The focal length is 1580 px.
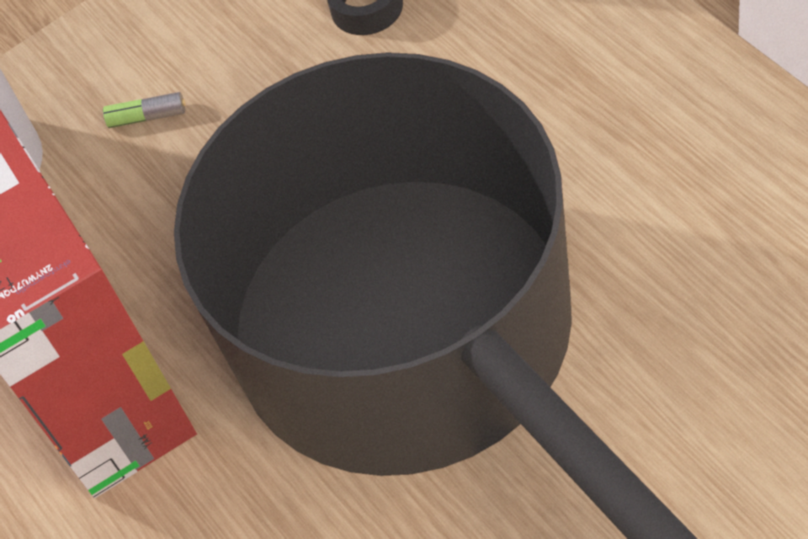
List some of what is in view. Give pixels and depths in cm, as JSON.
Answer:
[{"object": "battery", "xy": [144, 109], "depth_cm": 99.4}]

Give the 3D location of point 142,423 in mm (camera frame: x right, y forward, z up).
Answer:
(-139, 838, -82)

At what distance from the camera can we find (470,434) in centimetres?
82.0

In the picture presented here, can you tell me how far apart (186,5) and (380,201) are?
0.735 feet

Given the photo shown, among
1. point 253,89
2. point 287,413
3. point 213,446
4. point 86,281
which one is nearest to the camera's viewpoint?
point 86,281

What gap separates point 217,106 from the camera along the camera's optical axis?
100.3 cm

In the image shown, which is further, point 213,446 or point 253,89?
point 253,89

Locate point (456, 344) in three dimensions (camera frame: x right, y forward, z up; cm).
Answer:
(2.5, 74.6, -3.5)

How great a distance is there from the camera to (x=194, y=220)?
0.83 m

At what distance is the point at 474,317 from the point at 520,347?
9.8 cm

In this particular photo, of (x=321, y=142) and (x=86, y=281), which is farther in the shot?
(x=321, y=142)

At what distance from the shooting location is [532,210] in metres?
0.89

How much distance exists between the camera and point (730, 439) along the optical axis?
0.82 meters

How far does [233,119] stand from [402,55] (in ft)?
0.32

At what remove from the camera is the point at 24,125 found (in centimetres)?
97.7

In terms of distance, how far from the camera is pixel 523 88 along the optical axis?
97.2cm

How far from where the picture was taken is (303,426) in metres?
0.81

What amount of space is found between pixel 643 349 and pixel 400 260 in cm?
15.1
